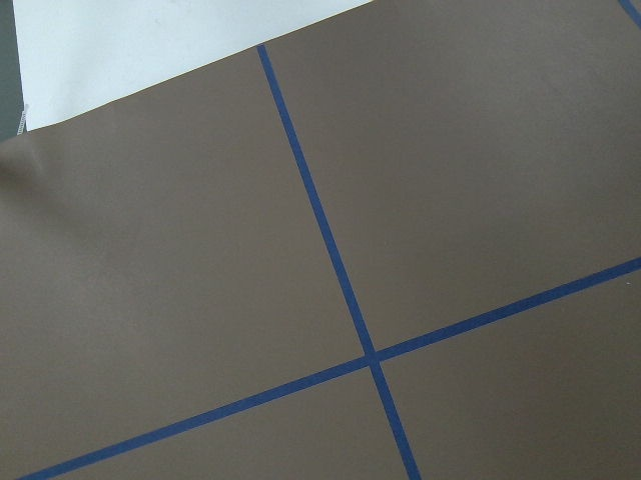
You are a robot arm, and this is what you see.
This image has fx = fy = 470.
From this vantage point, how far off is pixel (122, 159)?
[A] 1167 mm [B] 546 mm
[B]
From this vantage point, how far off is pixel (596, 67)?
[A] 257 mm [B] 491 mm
[B]
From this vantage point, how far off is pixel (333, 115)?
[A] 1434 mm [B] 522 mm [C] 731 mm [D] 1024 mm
[B]
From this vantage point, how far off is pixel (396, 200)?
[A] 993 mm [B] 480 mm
[B]
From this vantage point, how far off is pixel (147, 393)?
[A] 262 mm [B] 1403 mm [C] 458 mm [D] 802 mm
[C]
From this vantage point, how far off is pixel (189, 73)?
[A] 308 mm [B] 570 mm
[B]
